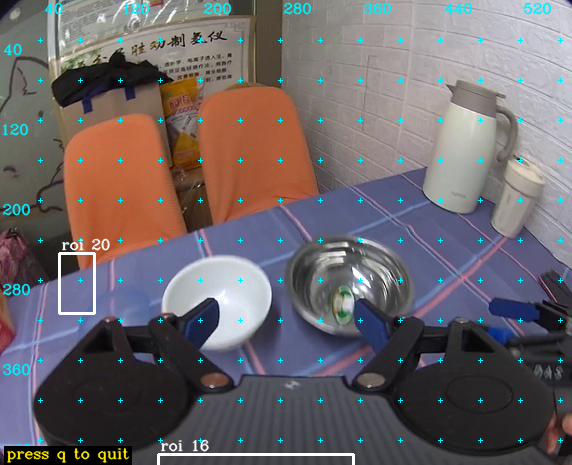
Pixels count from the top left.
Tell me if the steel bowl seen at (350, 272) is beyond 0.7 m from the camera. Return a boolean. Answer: false
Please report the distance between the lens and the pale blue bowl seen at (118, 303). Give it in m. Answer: 0.283 m
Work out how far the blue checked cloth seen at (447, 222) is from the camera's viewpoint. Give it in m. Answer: 0.440 m
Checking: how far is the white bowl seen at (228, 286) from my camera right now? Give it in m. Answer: 0.301 m
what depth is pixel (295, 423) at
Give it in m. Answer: 0.045 m
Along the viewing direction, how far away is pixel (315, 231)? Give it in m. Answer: 0.415 m
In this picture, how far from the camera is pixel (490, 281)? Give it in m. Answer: 0.323 m
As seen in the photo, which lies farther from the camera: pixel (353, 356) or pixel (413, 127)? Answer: pixel (413, 127)
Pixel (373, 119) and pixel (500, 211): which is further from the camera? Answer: pixel (373, 119)
